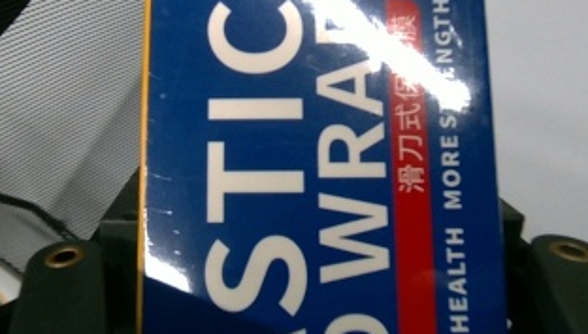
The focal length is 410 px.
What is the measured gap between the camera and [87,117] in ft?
1.105

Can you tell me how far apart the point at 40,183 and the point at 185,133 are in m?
0.326

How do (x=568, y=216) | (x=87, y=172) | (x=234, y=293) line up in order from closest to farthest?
(x=234, y=293) < (x=568, y=216) < (x=87, y=172)

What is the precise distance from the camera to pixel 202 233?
0.065 meters

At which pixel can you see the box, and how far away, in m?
[311, 148], 0.066 m

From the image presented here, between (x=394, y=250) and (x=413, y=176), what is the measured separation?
1.2cm

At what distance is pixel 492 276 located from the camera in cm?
6.7

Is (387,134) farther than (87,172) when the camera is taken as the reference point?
No

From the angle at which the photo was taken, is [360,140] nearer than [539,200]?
Yes

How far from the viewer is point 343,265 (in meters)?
0.066

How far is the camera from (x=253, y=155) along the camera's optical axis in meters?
0.066

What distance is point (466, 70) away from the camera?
68 mm

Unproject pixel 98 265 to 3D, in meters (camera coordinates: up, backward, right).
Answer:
(-0.016, -0.064, -0.031)

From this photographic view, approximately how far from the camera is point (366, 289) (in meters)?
0.066

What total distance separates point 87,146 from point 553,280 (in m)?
0.338

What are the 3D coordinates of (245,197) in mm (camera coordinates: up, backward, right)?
(-5, -65, -8)

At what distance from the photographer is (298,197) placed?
6.6cm
